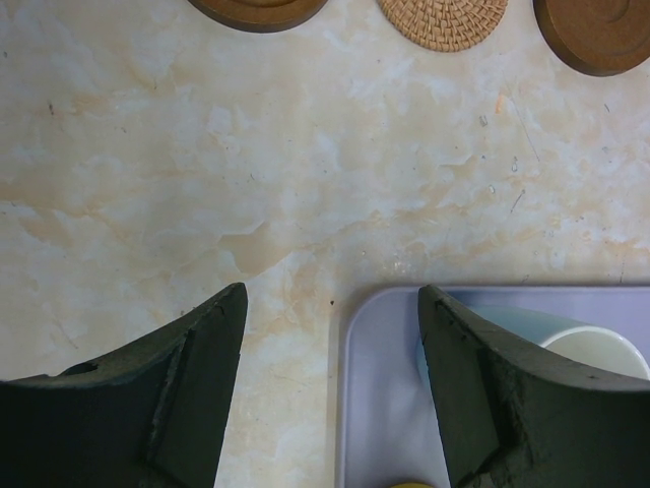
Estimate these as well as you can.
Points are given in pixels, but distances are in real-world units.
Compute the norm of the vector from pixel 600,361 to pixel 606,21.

0.244 m

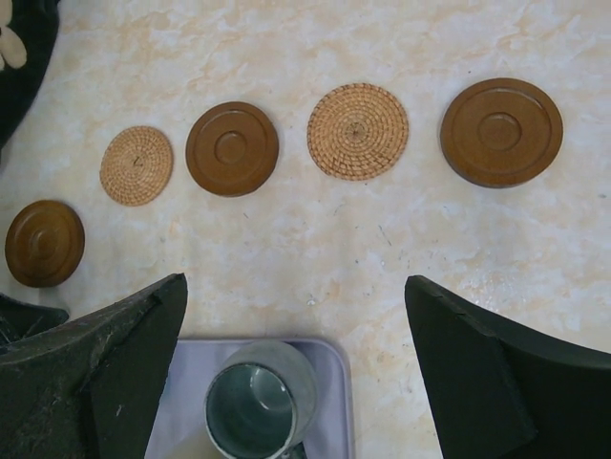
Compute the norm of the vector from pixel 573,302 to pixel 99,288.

0.502 m

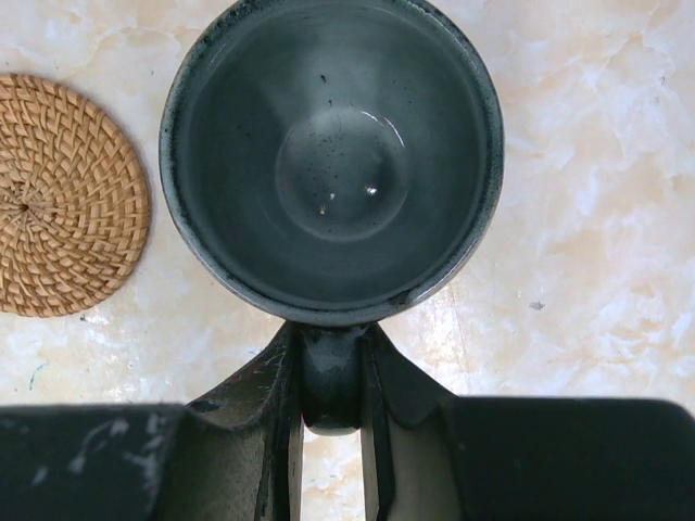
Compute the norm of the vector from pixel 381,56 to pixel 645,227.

0.161 m

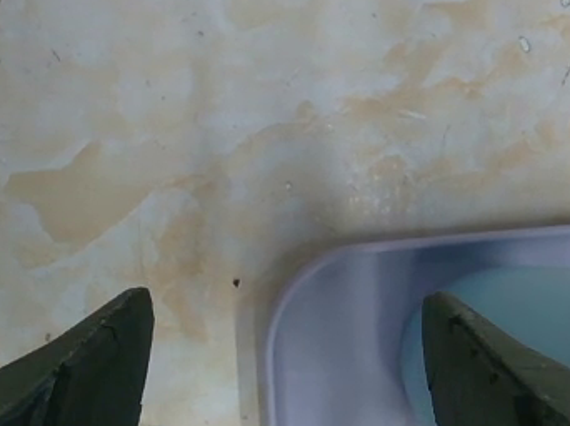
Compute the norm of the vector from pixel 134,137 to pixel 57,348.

0.112 m

